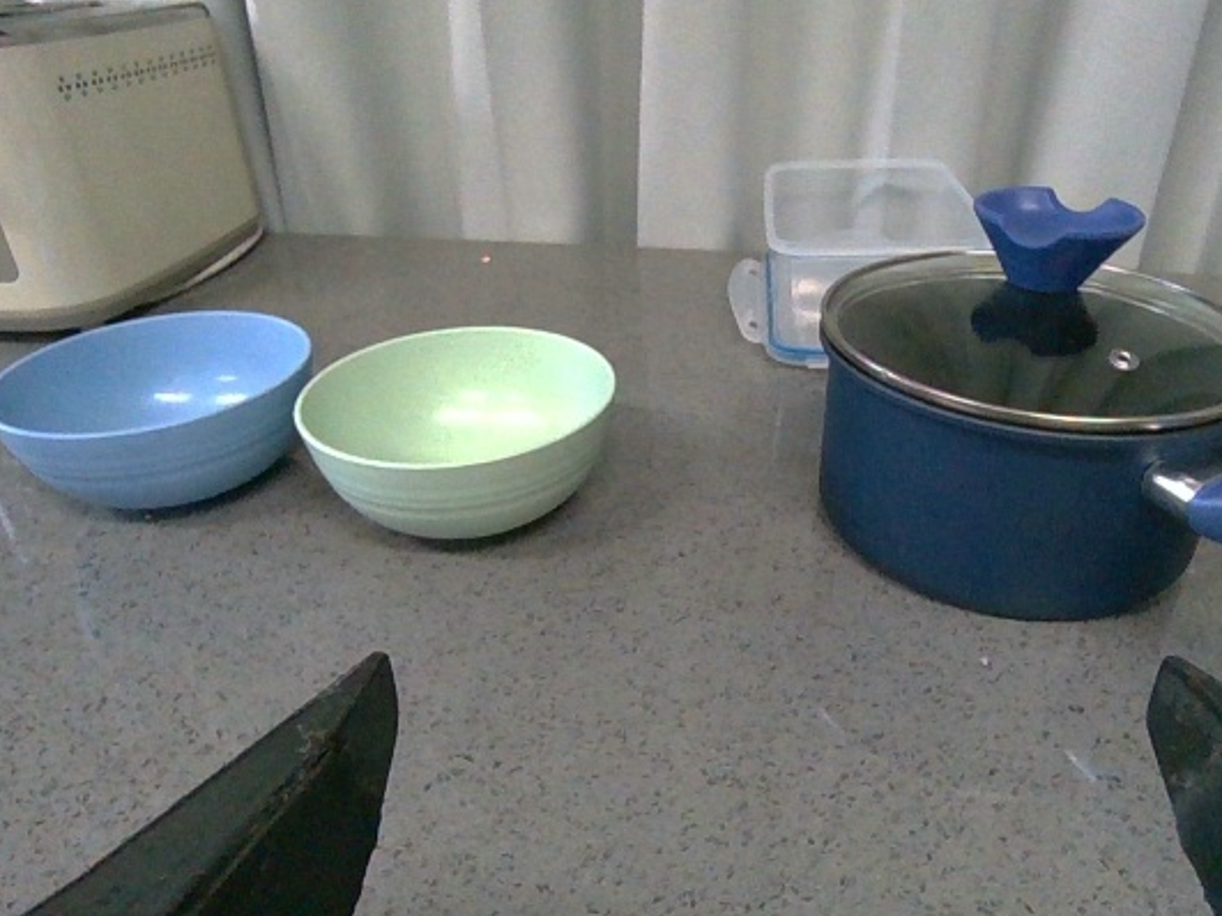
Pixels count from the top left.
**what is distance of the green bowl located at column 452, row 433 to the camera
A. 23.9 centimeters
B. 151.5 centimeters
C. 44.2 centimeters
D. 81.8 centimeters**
C

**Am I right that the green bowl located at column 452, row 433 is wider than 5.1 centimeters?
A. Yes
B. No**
A

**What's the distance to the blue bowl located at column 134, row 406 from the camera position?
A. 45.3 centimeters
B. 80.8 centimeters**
A

